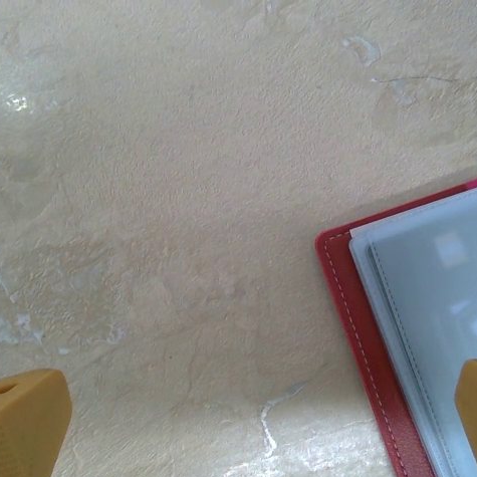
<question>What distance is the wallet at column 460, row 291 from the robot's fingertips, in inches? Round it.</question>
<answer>Distance is 3in.</answer>
